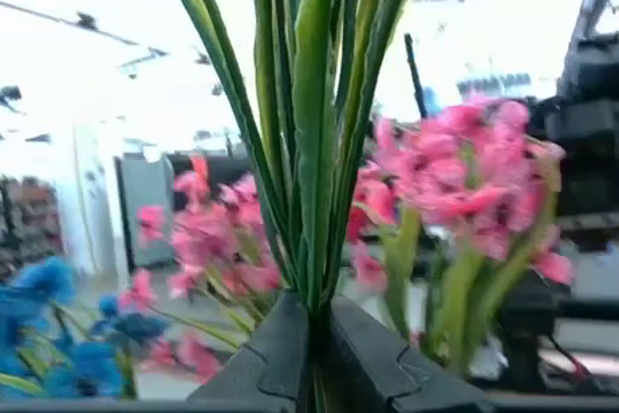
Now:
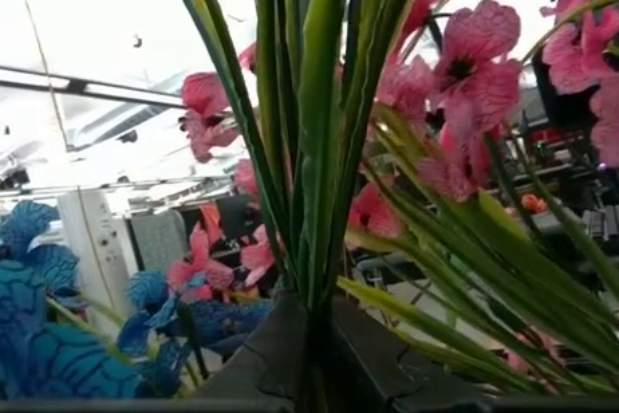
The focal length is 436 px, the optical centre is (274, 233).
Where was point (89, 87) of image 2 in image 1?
[96, 25]
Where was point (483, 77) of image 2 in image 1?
moved
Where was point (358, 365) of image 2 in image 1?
on the gripper
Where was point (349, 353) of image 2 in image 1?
on the gripper
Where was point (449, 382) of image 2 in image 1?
on the gripper
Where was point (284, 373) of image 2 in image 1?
on the gripper
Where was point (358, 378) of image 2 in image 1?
on the gripper
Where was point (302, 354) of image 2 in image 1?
on the gripper
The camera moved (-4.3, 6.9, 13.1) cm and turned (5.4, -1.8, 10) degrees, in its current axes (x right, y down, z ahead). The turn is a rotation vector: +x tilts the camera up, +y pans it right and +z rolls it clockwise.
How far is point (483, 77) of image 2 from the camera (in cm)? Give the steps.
Same point in image 1: it moved, so can't triangulate
Estimated depth ≈ 12.4 cm
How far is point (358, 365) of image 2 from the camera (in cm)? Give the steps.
Same point in image 1: it moves with the camera, so can't triangulate
Estimated depth ≈ 6.9 cm
